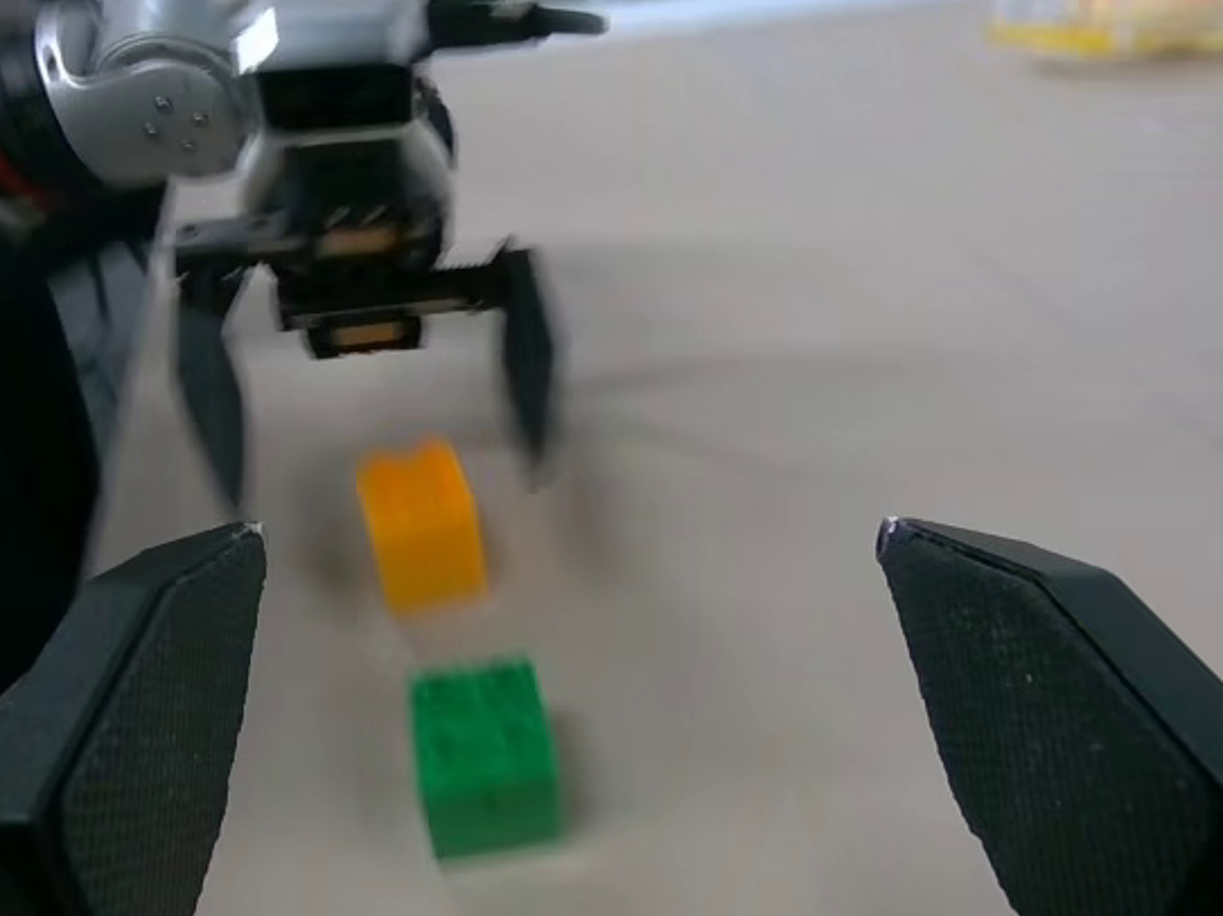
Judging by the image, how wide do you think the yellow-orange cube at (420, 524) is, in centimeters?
3.0cm.
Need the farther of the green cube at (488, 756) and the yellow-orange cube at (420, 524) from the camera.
The yellow-orange cube.
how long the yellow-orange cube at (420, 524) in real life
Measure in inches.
1.9in.
